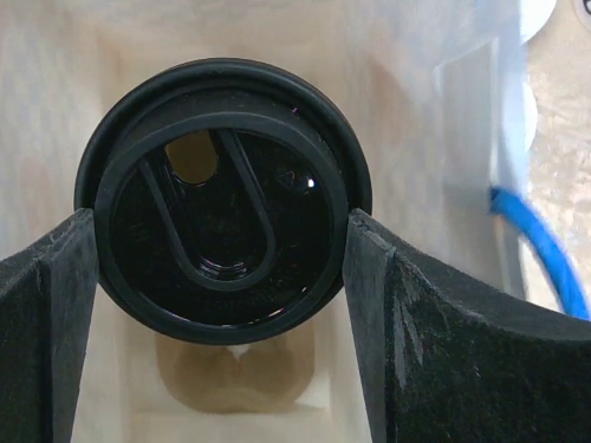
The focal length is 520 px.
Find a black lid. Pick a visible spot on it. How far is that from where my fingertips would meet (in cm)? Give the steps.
Where the fingertips would meet: pixel (221, 220), depth ≈ 15.0 cm
Black lid: pixel (222, 186), depth ≈ 14.3 cm
Ahead = object depth - fingertip depth = 14.3 - 15.0 = -0.7 cm
Right of the fingertips ≈ 0.0 cm
Down from the fingertips ≈ -1.0 cm
Distance = sqrt(ahead^2 + right^2 + down^2) = sqrt((-0.7)^2 + 0.0^2 + (-1.0)^2) = 1.2 cm
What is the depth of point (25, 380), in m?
0.091
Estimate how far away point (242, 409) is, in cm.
38.6
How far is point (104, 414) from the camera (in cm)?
39.2
